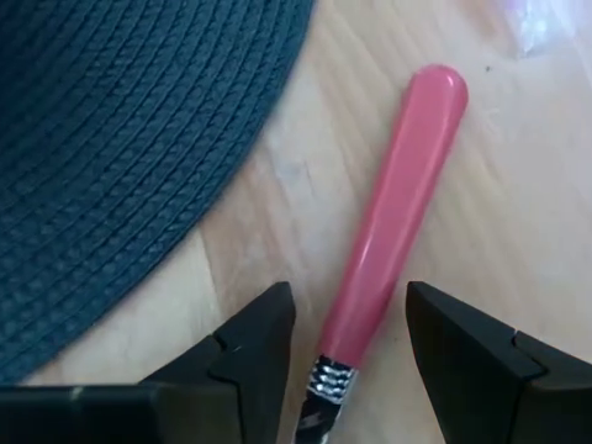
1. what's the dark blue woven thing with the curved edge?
it looks like a woven placemat.
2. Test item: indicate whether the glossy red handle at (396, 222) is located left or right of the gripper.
From what I can see, right.
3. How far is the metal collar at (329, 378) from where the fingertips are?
Distance is 2cm.
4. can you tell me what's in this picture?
a brush with a glossy pinkish-red handle and a silver metal collar lies on a light wooden surface between two black gripper fingers, next to a dark blue woven mat.
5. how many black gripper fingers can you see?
two
